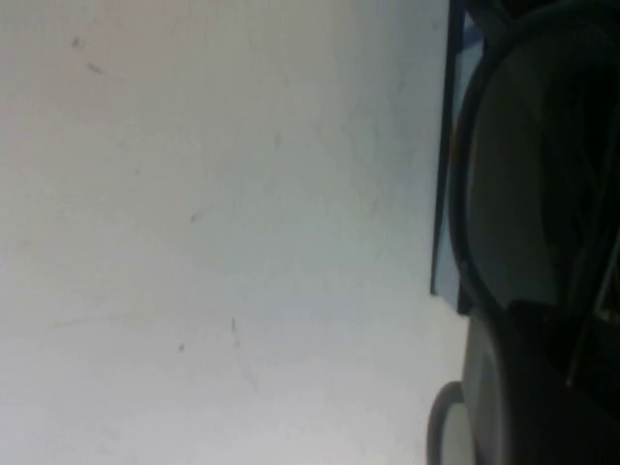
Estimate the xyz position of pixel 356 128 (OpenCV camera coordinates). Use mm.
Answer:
(20, -47, 238)

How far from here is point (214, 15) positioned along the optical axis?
0.23m

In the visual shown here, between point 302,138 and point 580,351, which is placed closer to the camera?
point 580,351

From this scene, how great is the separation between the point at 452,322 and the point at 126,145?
0.16 m

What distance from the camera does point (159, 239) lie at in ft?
0.81

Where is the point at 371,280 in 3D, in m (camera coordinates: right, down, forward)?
(0.027, 0.015, 0.253)

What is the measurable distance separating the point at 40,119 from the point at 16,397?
0.12 metres

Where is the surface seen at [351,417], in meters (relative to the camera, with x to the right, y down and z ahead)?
(0.020, 0.078, 0.269)

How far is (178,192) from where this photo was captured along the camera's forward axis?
243mm

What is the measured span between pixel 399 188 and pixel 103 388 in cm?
15.5

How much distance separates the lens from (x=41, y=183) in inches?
9.51

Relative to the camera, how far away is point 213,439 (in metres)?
0.27

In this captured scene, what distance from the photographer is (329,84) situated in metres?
0.23

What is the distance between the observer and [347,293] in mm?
254

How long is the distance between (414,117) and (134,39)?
0.12m

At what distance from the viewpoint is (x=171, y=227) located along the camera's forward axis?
246 mm

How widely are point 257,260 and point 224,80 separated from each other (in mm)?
74

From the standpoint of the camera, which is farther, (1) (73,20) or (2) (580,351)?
(1) (73,20)

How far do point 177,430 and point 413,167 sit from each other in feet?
0.51

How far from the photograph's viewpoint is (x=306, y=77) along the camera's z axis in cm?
23.4

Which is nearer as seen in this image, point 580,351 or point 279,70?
point 580,351
